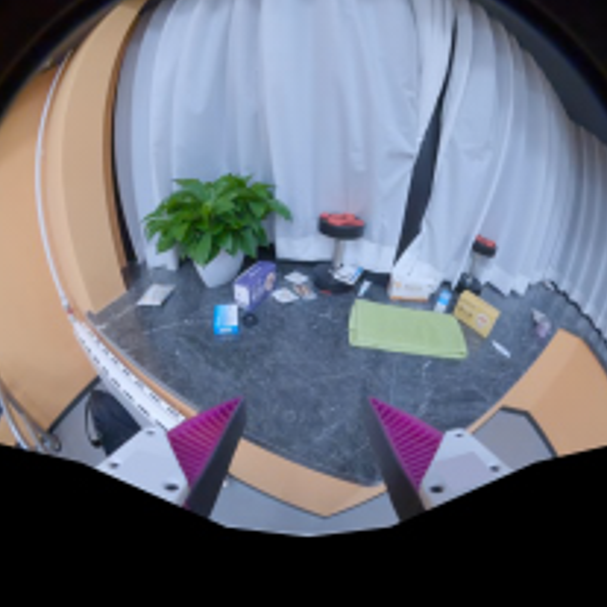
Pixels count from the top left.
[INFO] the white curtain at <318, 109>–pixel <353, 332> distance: 69.5 centimetres.
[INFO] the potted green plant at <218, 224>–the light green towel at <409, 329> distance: 66.5 centimetres.
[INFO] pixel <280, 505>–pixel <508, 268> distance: 159.8 centimetres.
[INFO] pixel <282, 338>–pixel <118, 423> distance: 94.2 centimetres.
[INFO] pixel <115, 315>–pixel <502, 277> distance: 172.0 centimetres.
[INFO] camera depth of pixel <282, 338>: 73.2 centimetres.
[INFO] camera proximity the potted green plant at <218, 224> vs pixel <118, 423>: The potted green plant at <218, 224>.
